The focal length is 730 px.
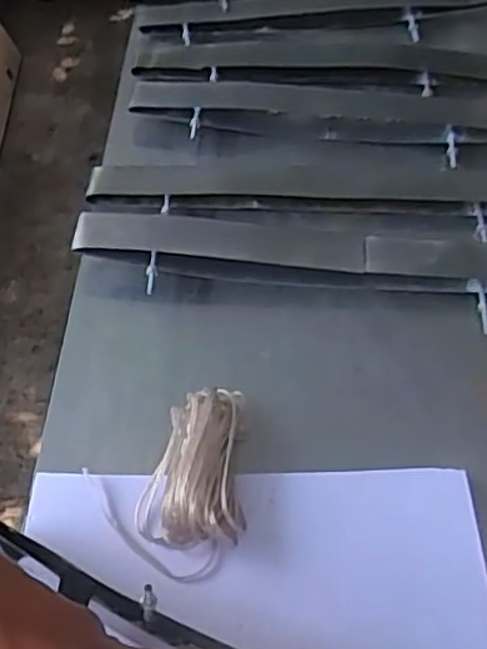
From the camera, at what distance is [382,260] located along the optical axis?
0.643m

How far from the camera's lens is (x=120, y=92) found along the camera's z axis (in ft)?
2.526

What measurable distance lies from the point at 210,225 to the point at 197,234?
15 millimetres

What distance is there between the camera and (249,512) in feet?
1.720

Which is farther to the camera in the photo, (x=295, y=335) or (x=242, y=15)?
(x=242, y=15)

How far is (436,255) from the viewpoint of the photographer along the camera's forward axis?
0.647m

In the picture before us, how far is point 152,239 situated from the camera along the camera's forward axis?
62.7cm

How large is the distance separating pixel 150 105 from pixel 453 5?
0.402 m

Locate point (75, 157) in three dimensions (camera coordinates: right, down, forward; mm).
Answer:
(-438, -434, 1869)

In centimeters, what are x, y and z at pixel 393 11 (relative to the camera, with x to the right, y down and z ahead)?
(17.7, -37.0, 88.4)

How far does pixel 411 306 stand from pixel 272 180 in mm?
173

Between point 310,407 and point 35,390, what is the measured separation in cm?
99.1

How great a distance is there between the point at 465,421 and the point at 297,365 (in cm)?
13.8

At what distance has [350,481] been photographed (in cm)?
54.1

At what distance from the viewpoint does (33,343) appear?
1.523 m

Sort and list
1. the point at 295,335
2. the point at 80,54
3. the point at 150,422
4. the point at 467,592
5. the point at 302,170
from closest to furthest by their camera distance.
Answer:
1. the point at 467,592
2. the point at 150,422
3. the point at 295,335
4. the point at 302,170
5. the point at 80,54

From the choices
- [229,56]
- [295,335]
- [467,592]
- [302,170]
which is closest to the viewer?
[467,592]

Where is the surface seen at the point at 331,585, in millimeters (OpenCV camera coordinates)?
(61, 182, 509)

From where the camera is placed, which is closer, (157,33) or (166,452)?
(166,452)

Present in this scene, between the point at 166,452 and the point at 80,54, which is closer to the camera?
the point at 166,452

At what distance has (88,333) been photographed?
2.114ft

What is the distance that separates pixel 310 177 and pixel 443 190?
12.7 centimetres

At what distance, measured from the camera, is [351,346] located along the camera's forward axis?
0.625 meters
